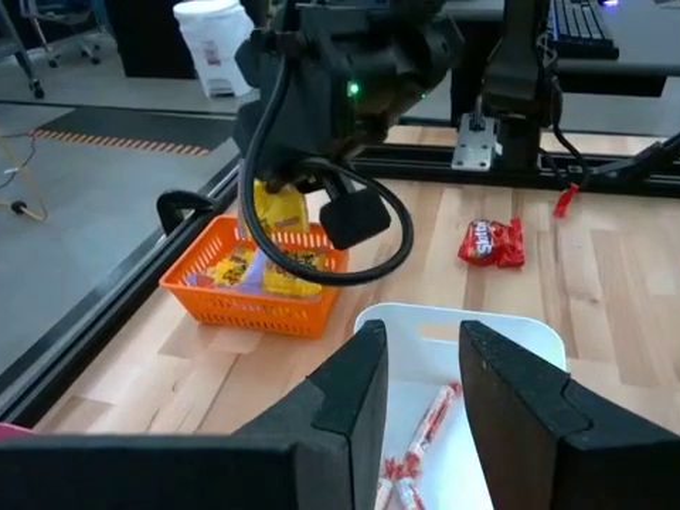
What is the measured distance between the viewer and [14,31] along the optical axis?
366.7cm

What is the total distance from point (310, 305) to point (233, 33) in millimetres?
3446

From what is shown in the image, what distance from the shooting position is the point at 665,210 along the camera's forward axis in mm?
509

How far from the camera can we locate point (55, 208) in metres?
2.432

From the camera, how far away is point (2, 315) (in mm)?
1832

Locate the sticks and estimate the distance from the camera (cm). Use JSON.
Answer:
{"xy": [424, 434], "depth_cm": 31.5}

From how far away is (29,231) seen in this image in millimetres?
2284

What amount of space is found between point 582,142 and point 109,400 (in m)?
0.666

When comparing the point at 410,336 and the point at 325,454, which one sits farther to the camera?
the point at 410,336

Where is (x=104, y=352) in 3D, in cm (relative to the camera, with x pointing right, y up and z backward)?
(-21.3, -8.8, -43.5)

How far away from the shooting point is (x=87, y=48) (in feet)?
14.637

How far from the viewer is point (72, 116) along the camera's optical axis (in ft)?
11.387

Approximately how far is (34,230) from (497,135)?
2373 mm

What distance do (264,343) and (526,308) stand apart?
244 mm

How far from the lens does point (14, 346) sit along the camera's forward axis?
1694 millimetres

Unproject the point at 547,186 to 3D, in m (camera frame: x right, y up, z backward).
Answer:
(0.268, 0.089, -0.569)

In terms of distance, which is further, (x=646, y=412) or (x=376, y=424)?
(x=646, y=412)

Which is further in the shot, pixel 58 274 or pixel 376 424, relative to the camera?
pixel 58 274
